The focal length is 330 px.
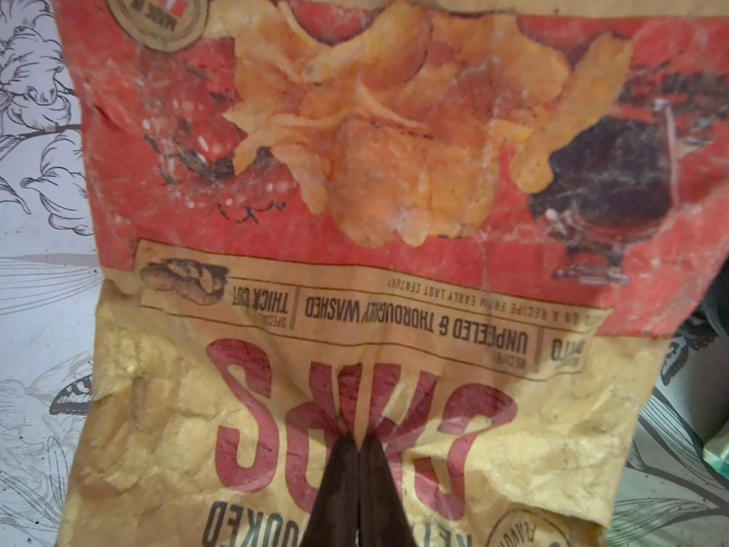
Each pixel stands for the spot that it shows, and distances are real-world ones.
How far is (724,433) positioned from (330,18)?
0.385 m

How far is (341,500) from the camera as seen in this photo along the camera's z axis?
69 millimetres

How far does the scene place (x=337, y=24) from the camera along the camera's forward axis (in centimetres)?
8.1

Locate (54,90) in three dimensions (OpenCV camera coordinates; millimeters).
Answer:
(-184, -102, 190)

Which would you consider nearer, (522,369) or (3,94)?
(522,369)

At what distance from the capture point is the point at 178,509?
0.321 feet

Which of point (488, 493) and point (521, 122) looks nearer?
point (521, 122)

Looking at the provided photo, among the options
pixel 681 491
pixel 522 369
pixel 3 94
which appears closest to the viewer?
pixel 522 369

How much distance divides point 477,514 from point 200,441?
89 mm

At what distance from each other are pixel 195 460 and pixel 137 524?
23mm

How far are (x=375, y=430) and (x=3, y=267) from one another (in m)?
0.247

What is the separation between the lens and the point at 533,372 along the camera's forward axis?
0.304 feet

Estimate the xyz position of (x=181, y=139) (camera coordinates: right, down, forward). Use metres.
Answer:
(-0.051, -0.035, 0.090)

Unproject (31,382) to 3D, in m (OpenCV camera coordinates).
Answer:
(-0.207, 0.064, 0.200)

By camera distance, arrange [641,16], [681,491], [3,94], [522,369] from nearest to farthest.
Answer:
[641,16]
[522,369]
[3,94]
[681,491]

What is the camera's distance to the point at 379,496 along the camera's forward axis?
0.235 ft

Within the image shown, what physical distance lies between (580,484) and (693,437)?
0.847 feet

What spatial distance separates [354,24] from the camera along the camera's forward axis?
0.081m

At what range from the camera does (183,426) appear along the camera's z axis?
0.331 feet

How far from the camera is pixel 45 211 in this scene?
19.4cm

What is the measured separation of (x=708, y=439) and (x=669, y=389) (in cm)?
5.6

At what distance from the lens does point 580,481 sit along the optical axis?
0.340 feet
